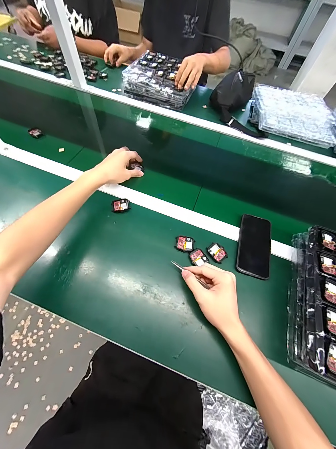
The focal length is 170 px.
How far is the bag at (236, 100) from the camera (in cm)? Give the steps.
Edges: (240, 68), (240, 131)
True size across the view: about 25.8 cm
Size in the image = 131 - 68 = 63 px
Depth = focal length * true size / size in the image = 170 * 25.8 / 63 = 69.6 cm
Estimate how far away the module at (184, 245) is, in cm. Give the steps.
Edges: (175, 243), (194, 243)
True size across the view: about 4.6 cm
Size in the image = 194 - 175 = 19 px
Depth = focal length * true size / size in the image = 170 * 4.6 / 19 = 41.2 cm
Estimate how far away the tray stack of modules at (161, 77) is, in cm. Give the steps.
Edges: (123, 70), (193, 91)
True size across the view: about 32.5 cm
Size in the image = sqrt((193 - 123)^2 + (91 - 70)^2) = 73 px
Depth = focal length * true size / size in the image = 170 * 32.5 / 73 = 75.7 cm
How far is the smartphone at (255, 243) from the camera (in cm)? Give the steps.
Edges: (258, 217), (251, 276)
True size across the view: about 14.8 cm
Size in the image = sqrt((258 - 251)^2 + (276 - 217)^2) = 59 px
Depth = focal length * true size / size in the image = 170 * 14.8 / 59 = 42.6 cm
